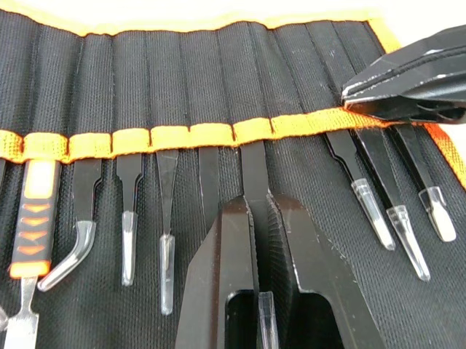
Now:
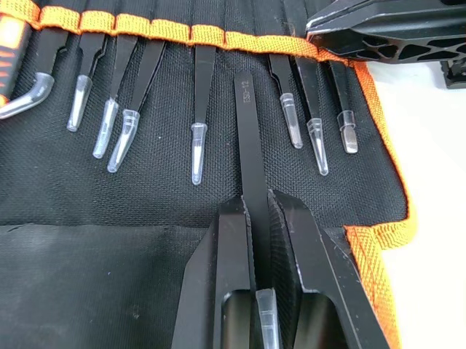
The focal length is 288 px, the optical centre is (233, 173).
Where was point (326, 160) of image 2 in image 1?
[423, 257]
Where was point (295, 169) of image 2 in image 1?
[393, 281]
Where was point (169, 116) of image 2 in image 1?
hidden
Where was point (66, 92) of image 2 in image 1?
[110, 235]
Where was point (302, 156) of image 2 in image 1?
[394, 259]
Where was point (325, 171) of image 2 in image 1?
[427, 275]
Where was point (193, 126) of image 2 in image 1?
hidden
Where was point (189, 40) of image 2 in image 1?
[234, 141]
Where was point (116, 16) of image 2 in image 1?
[150, 130]
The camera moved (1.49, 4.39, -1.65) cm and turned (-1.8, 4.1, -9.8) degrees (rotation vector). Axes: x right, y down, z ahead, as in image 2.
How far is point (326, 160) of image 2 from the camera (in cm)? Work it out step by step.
Match in image 1: (423, 257)
Lens distortion: small
Corrected for the turn = (423, 257) rotated by (1.8, -4.1, 9.8) degrees = (378, 272)
Parallax in y = 272 - 160 = 112 px
Pixels from centre = 272 - 173 = 99 px
Depth = (focal length * move down - pixels from centre * move ahead) / parallax = (288 * 4.39 - 99 * (-1.65)) / 112 = (1264.32 - (-163.35)) / 112 = 1427.67 / 112 = 12.7 cm
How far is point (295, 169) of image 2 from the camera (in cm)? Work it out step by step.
Match in image 1: (393, 281)
Lens distortion: small
Corrected for the turn = (393, 281) rotated by (1.8, -4.1, 9.8) degrees = (347, 290)
Parallax in y = 290 - 169 = 121 px
Pixels from centre = 290 - 173 = 117 px
Depth = (focal length * move down - pixels from centre * move ahead) / parallax = (288 * 4.39 - 117 * (-1.65)) / 121 = (1264.32 - (-193.05)) / 121 = 1457.37 / 121 = 12.0 cm
